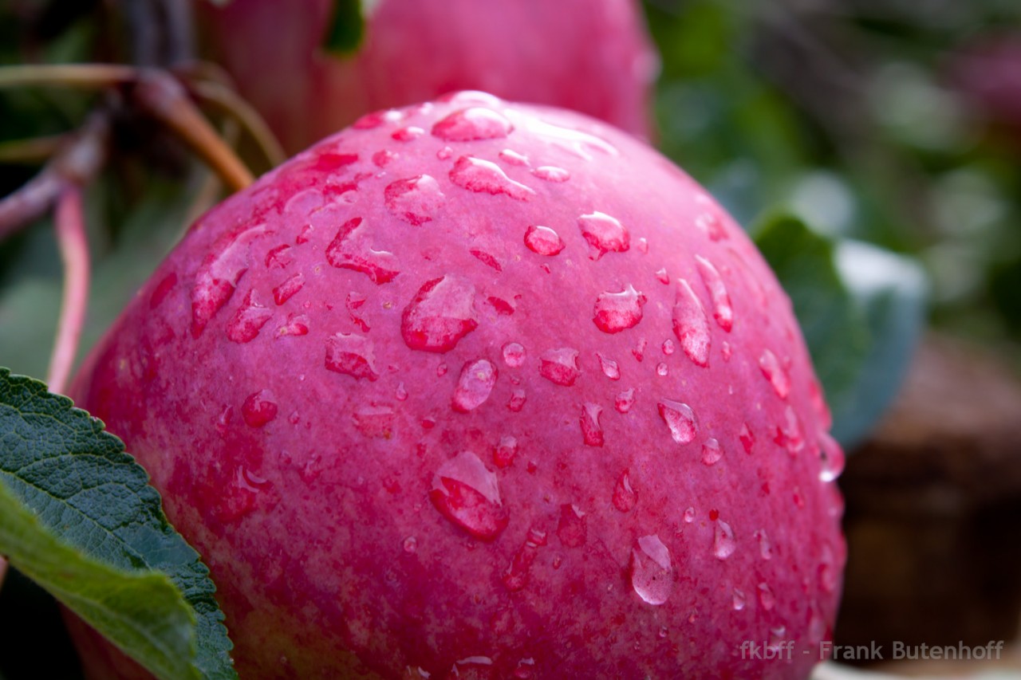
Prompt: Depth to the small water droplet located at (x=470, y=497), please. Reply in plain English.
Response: The depth is 5.1 in.

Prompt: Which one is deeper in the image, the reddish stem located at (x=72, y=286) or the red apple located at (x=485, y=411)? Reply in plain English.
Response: Looks like the reddish stem.

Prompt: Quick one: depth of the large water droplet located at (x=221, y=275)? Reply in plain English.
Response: Estimated at 5.5 in.

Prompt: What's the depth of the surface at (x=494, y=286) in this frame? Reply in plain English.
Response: Looks like 5.3 in.

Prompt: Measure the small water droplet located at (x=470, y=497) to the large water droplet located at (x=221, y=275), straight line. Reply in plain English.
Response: ~1.3 in

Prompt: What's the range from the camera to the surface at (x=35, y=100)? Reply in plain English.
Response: Looks like 9.0 in.

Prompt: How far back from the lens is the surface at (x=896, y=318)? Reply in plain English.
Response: That's 9.2 in.

